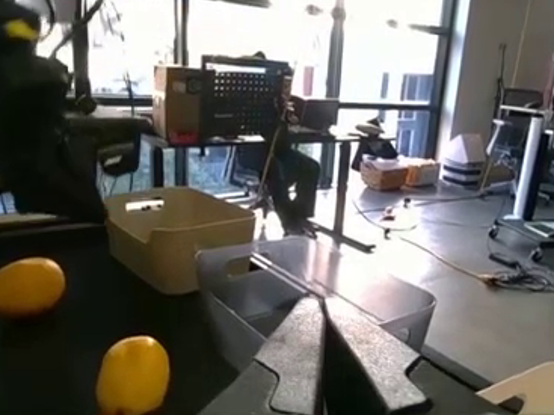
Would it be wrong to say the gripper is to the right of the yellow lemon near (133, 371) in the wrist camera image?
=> no
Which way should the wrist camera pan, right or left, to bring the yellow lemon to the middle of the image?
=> left
